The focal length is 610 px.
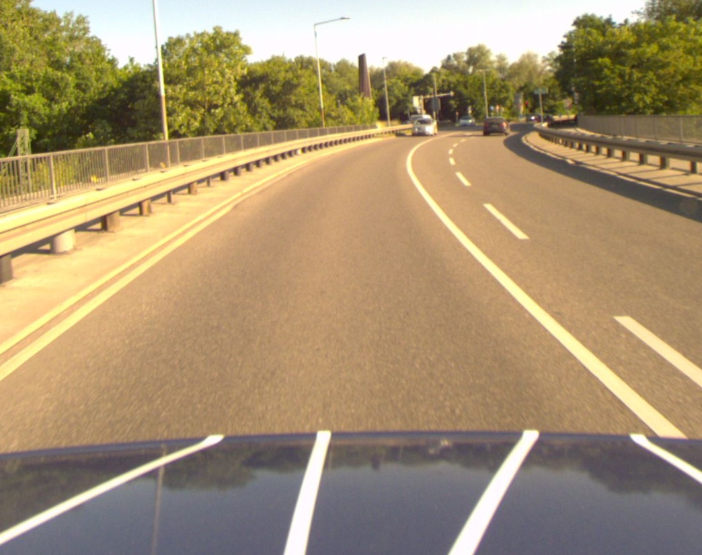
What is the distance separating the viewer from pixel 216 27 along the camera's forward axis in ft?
140

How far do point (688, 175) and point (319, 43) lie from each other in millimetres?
32465

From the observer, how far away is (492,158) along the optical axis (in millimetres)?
22368

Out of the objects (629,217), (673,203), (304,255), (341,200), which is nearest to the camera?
(304,255)

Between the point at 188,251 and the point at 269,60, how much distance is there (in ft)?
129

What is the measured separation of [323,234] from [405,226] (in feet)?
4.39

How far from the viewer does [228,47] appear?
145 feet

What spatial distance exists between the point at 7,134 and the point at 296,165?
1492 inches

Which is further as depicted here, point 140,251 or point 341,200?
point 341,200

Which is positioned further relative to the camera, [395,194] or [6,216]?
[395,194]

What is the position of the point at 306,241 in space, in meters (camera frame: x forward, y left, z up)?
(8.52, 0.63, 0.50)

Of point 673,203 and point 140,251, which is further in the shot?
point 673,203

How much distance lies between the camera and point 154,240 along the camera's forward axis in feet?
27.8

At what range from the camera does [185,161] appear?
19.6 metres

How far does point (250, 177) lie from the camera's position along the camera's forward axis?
16.7 metres

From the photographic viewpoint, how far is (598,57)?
191ft

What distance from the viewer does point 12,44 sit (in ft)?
182

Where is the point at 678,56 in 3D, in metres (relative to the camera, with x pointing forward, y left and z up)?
(50.02, -27.53, 18.40)

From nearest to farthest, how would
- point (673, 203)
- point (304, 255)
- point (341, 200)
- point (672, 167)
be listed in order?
point (304, 255), point (673, 203), point (341, 200), point (672, 167)

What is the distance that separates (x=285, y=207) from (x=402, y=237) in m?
3.66

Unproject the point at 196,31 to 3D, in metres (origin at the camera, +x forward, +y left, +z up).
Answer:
(45.17, 12.40, 19.15)

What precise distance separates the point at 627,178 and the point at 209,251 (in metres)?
10.7

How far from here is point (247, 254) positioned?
26.0ft
